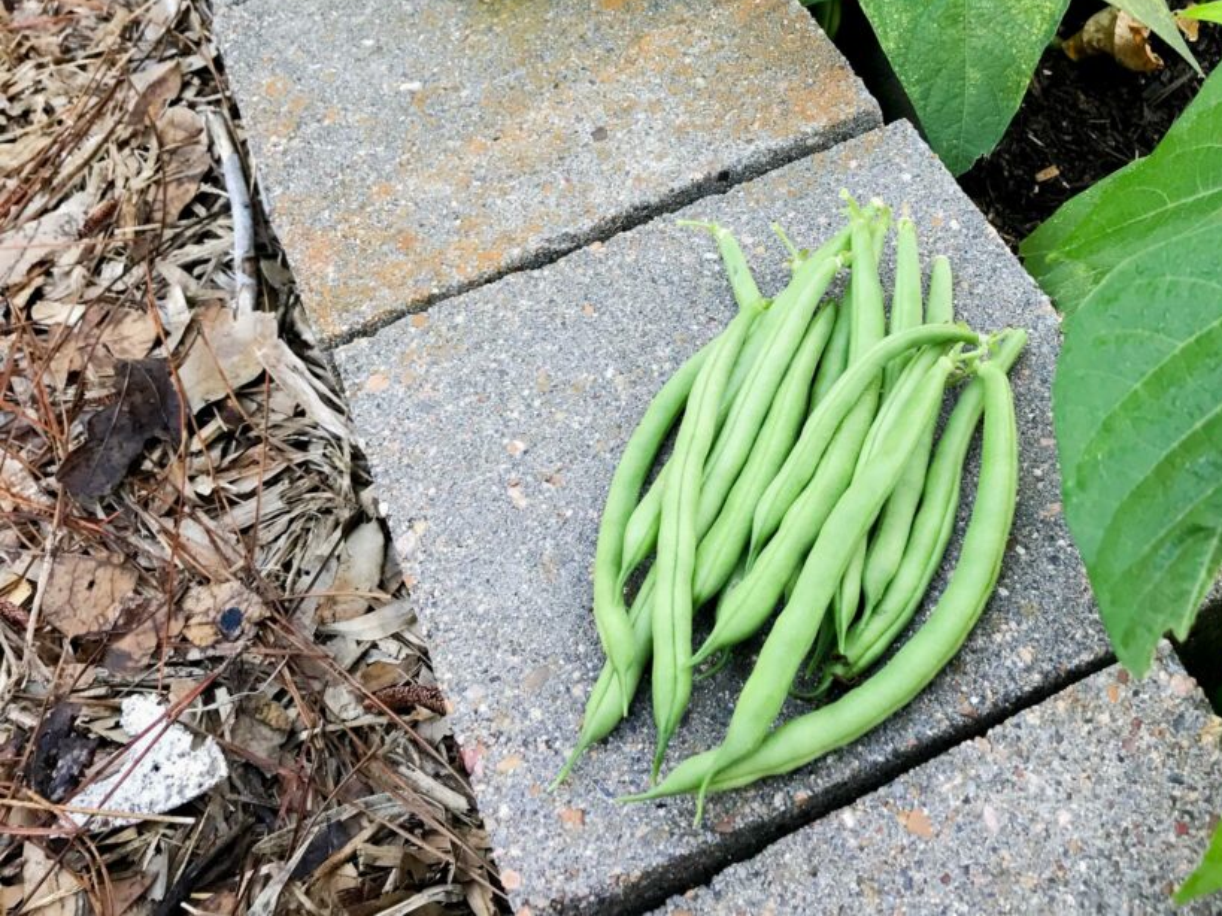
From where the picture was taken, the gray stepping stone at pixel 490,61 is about 70.4 centimetres away.
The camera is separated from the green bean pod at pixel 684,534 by 55.5 centimetres.
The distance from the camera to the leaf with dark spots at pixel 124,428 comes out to 72.8 centimetres.
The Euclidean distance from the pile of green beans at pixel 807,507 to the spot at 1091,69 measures 29.7 centimetres.
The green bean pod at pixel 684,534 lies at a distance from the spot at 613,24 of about 21.9 centimetres.
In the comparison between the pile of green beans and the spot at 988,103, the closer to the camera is the pile of green beans.
